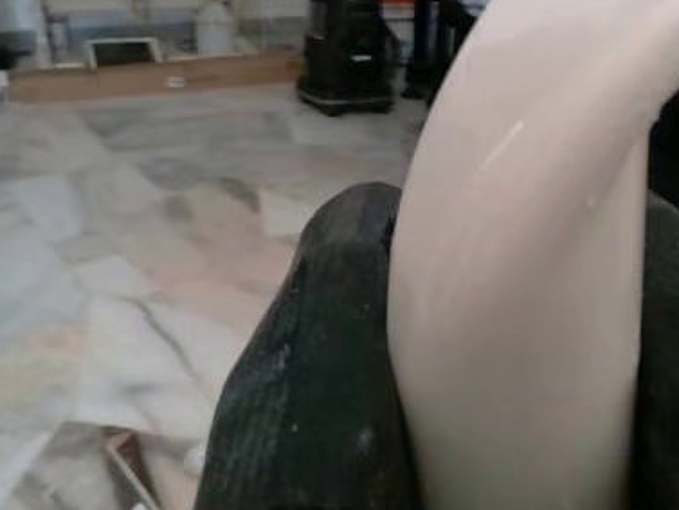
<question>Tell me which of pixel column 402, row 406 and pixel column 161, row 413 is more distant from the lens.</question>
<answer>Pixel column 161, row 413.</answer>
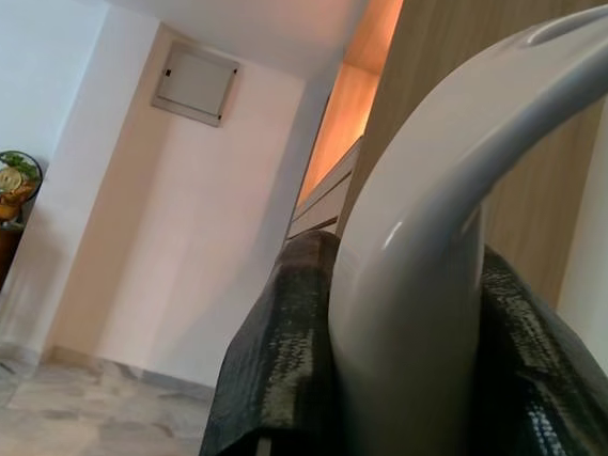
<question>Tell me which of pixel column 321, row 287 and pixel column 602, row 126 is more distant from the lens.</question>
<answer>Pixel column 602, row 126.</answer>
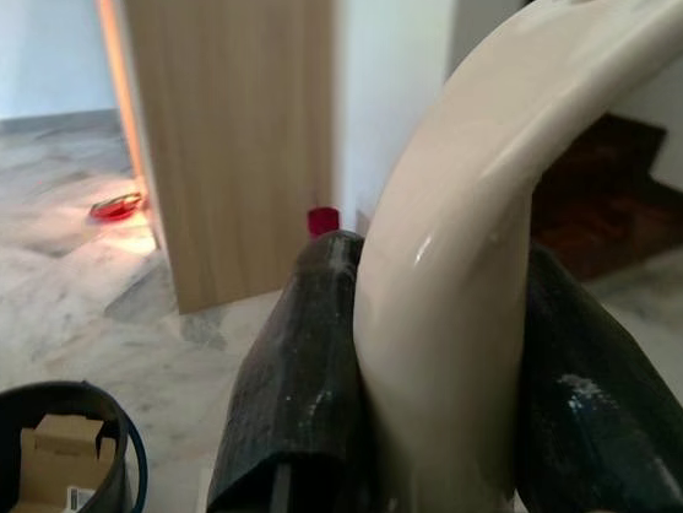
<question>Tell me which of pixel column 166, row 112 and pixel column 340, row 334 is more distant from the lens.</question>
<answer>Pixel column 166, row 112.</answer>
